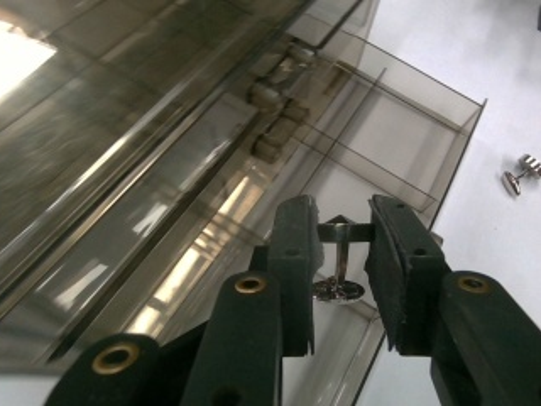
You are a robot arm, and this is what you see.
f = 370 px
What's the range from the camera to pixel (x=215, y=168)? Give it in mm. 139 mm.
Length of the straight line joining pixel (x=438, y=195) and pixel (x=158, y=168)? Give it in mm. 173 mm.
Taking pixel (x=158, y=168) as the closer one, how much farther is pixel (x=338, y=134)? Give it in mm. 122 mm.
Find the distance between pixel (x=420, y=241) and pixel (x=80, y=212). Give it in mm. 81 mm.
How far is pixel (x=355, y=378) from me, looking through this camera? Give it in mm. 168 mm.
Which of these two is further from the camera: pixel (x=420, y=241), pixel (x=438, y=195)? Pixel (x=438, y=195).
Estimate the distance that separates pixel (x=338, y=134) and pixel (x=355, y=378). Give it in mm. 140 mm.
